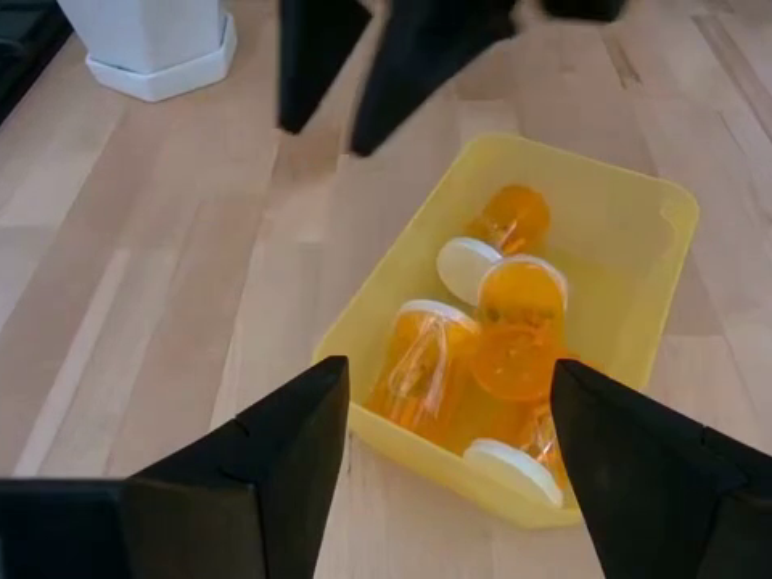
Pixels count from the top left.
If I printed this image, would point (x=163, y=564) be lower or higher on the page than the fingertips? lower
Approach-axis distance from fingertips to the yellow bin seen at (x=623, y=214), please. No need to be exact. roughly 20 cm
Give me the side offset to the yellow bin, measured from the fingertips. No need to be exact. 11 cm right
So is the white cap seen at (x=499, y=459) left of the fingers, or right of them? right
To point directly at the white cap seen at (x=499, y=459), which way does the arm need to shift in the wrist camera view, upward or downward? down
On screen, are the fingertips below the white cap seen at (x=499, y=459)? no
